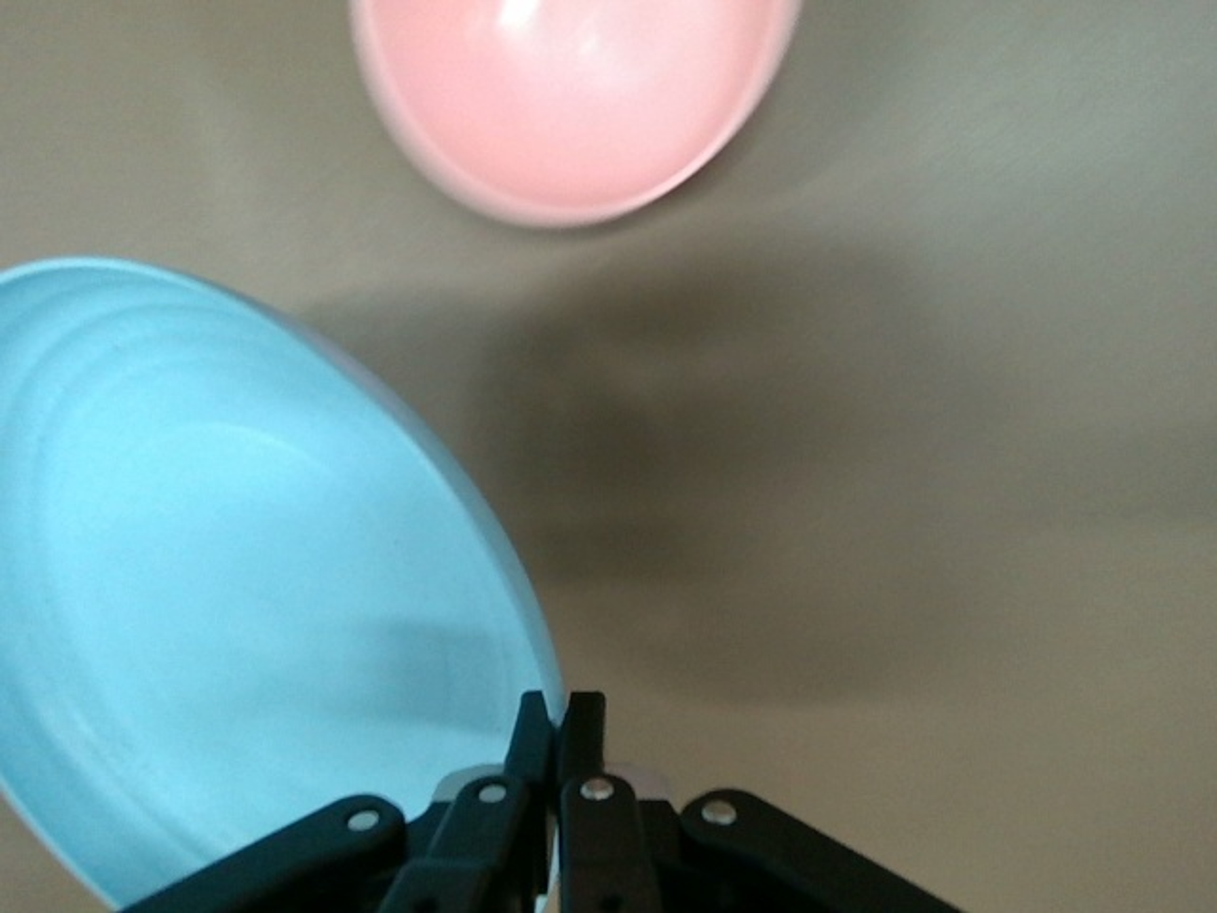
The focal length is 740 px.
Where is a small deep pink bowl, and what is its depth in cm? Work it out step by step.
Location: (573, 97)
Endpoints: (381, 114), (750, 114)
Size in pixels = 750 - 381 = 369 px
True size ≈ 12.2 cm
Depth = focal length * true size / size in pixels = 740 * 12.2 / 369 = 24.5 cm
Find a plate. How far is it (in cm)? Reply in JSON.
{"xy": [231, 573], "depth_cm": 18.2}
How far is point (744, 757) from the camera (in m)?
0.339
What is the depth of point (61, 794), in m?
0.200
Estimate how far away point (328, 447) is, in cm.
16.0
